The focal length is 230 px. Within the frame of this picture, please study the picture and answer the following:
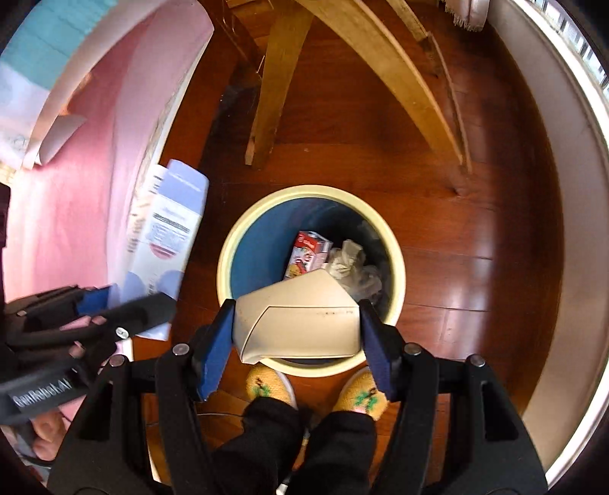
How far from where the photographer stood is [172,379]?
5.9 cm

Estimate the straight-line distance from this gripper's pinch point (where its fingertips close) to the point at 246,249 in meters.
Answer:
0.237

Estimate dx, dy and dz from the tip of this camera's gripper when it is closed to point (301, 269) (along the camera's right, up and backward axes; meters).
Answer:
(0.006, -0.018, -0.310)

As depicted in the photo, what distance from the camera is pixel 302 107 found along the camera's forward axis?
2.016 ft

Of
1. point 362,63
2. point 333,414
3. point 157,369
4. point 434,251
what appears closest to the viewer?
point 157,369

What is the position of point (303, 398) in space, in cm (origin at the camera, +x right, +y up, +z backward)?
(1.5, -43.9, -53.9)

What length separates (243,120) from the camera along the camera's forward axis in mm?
677

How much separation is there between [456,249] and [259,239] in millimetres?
447

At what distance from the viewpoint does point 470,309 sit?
1.424 ft

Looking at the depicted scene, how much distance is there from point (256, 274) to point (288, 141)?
40.0cm

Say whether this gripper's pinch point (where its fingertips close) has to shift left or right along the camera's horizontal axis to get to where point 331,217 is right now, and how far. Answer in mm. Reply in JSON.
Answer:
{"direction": "right", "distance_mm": 61}

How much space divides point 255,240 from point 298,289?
257mm

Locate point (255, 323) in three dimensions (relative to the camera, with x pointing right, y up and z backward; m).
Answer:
(-0.020, -0.040, -0.107)

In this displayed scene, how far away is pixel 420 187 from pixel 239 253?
439 mm

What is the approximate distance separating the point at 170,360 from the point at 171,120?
45.9 cm

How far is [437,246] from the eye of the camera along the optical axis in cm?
47.9

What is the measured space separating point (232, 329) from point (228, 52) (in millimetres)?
672

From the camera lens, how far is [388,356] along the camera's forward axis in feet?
0.240

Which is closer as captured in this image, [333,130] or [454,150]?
[454,150]

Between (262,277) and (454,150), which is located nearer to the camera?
(454,150)

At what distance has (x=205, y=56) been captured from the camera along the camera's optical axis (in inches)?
15.78

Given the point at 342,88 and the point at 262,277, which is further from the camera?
the point at 342,88

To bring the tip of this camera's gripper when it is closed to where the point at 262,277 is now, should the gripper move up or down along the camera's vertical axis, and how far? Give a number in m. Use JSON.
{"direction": "down", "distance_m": 0.032}

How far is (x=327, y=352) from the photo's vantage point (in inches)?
3.90

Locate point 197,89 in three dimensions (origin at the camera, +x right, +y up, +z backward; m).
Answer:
(-0.225, 0.338, -0.414)

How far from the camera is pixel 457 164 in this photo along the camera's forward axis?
337mm

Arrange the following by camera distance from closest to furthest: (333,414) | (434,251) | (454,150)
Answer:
(454,150) → (333,414) → (434,251)
